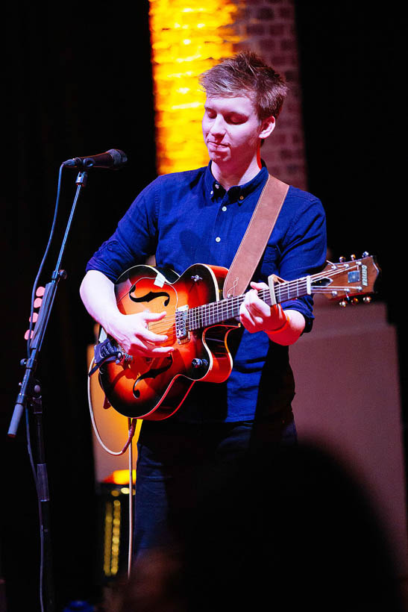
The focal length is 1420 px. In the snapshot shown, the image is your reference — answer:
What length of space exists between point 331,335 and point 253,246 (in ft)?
11.4

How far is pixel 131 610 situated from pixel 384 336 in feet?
22.9

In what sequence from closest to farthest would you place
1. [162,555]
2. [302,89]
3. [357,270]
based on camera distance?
[162,555] → [357,270] → [302,89]

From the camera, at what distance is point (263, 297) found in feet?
14.1

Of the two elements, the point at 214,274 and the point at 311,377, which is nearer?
the point at 214,274

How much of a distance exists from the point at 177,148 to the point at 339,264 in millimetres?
4478

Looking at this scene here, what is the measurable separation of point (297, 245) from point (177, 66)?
3.92m

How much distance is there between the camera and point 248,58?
4.88m

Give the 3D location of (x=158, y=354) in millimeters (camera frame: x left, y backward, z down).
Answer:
(155, -4824, 166)

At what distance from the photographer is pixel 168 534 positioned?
1.93m

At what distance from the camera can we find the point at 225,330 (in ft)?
15.4

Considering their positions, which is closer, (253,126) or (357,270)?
(357,270)

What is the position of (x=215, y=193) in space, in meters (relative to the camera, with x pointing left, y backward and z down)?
(-0.04, -5.11, -0.40)

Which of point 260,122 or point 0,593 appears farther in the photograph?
point 0,593

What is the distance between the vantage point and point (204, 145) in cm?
863

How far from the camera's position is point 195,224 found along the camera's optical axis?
5.07m

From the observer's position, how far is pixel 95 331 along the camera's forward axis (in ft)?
26.1

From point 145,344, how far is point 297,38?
457cm

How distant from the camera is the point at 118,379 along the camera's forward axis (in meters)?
5.29

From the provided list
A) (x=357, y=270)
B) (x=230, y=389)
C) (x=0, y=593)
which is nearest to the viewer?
(x=357, y=270)

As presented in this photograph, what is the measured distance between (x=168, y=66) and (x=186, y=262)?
353 centimetres

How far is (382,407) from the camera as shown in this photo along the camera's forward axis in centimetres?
842

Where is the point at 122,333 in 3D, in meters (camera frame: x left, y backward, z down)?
(0.28, -4.96, 0.10)
